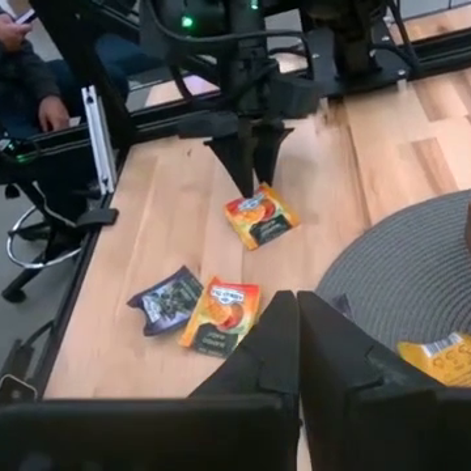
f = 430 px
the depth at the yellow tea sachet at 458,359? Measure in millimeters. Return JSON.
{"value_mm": 305}
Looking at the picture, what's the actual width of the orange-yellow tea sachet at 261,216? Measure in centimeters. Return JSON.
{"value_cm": 6.1}
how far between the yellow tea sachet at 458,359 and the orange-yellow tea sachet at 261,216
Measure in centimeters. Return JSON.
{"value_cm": 25.0}
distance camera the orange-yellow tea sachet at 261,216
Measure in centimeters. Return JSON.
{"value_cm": 47.8}
